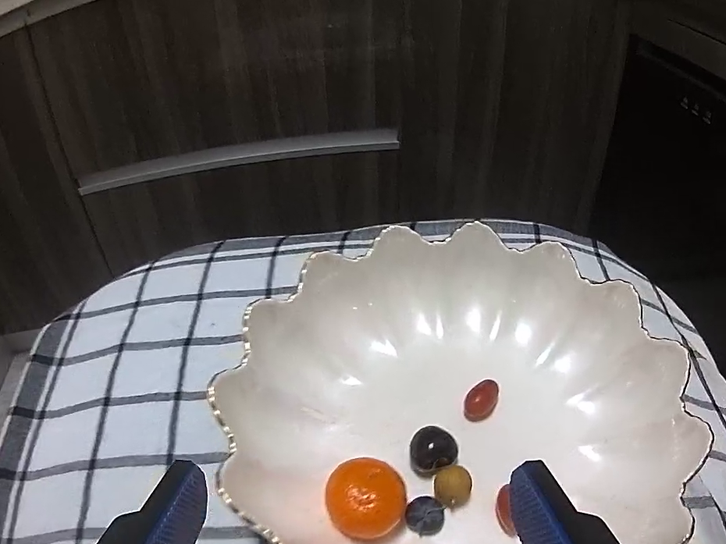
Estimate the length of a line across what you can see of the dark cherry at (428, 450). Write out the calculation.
Real size: about 2.9 cm
Endpoints: (409, 462), (453, 437)
Size in pixels = sqrt((453 - 409)^2 + (462 - 437)^2) = 51 px
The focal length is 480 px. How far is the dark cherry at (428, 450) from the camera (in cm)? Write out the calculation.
Distance from the camera = focal length * real size / size in pixels = 480 * 2.9 / 51 = 27.3 cm
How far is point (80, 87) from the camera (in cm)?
60.2
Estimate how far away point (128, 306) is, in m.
0.396
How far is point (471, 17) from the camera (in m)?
0.614
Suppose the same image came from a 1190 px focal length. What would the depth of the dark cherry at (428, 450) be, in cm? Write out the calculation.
Distance from the camera = focal length * real size / size in pixels = 1190 * 2.9 / 51 = 67.7 cm
